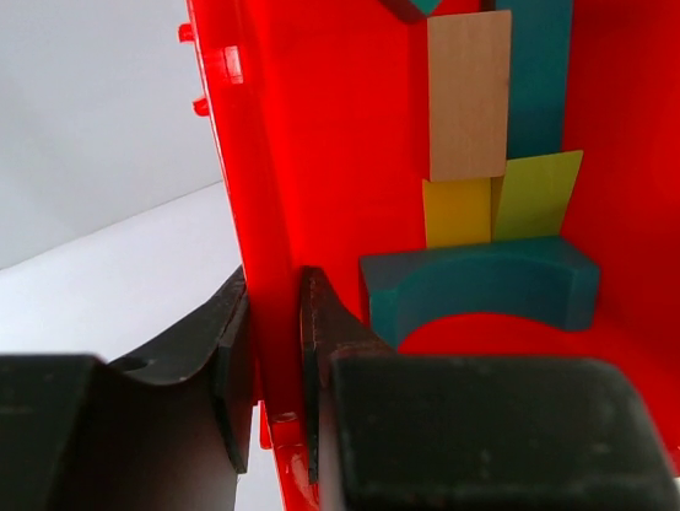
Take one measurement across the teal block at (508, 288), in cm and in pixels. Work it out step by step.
True size ≈ 8.7 cm
Endpoints: (369, 301), (598, 280)
Size in pixels = √((598 − 369)² + (301 − 280)²) = 230 px
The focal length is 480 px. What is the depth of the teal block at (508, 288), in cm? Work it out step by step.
Depth = focal length × true size ÷ size in pixels = 480 × 8.7 ÷ 230 = 18.2 cm
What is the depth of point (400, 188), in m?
0.198
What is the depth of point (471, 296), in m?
0.195
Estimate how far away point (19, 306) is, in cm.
59.8
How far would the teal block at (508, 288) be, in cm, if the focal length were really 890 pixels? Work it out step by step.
Depth = focal length × true size ÷ size in pixels = 890 × 8.7 ÷ 230 = 33.7 cm
